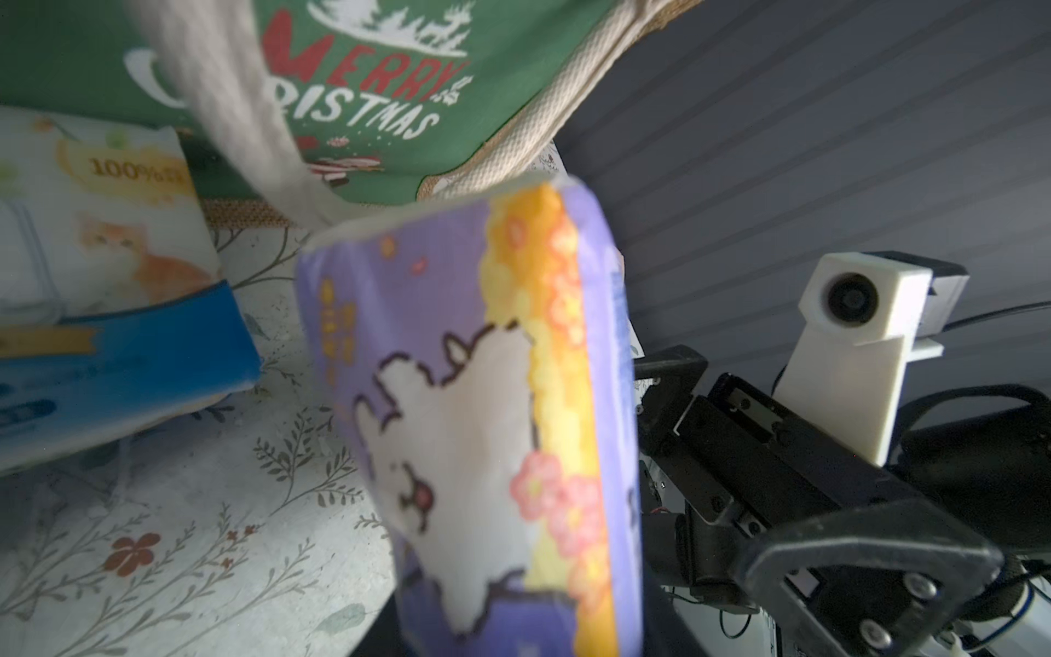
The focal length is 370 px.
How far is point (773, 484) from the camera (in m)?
0.165
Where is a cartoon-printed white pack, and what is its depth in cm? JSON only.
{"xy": [126, 340], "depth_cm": 10.7}
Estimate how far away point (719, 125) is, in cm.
48.5
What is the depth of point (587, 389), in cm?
4.6
